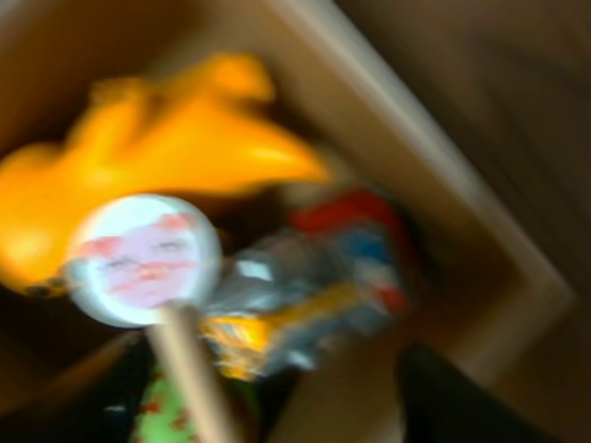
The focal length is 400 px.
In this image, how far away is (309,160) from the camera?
0.588 feet

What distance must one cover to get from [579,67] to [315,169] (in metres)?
0.190

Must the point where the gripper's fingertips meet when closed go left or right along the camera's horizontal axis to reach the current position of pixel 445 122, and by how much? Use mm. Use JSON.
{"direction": "right", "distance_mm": 94}

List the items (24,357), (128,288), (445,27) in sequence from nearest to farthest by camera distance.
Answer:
(128,288), (24,357), (445,27)

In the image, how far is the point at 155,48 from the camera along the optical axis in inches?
8.22

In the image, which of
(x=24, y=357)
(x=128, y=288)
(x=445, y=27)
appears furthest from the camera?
(x=445, y=27)

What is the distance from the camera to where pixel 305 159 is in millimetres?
178

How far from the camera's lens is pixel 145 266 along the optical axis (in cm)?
15.3

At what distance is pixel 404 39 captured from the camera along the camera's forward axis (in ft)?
0.776

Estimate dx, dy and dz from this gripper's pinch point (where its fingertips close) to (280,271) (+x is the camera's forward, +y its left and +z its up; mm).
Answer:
(71, 0, 14)

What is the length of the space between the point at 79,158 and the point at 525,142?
0.244 metres

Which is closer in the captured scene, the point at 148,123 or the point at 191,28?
the point at 148,123

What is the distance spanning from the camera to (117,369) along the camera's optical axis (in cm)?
8.0

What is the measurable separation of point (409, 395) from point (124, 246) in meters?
0.115

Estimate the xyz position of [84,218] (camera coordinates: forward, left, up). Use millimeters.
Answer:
(159, 87, 1)

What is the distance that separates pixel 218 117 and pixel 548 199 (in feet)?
0.672

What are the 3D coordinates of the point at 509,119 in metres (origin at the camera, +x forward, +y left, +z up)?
(0.245, -0.127, 0.061)

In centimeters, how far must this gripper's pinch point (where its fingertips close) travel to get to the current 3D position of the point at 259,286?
6.7

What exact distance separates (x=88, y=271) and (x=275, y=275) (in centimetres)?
7.3

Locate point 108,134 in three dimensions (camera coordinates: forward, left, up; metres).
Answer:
(0.157, 0.076, 0.035)

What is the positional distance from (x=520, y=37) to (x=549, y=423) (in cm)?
23.5

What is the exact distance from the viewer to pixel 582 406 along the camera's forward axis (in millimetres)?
254

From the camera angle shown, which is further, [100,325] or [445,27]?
[445,27]

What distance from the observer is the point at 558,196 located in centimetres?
25.0

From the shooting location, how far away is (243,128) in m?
0.172

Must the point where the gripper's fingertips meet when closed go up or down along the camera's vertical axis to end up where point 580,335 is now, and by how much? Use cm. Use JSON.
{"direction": "down", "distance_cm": 3.5}

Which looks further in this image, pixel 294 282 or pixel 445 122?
pixel 445 122
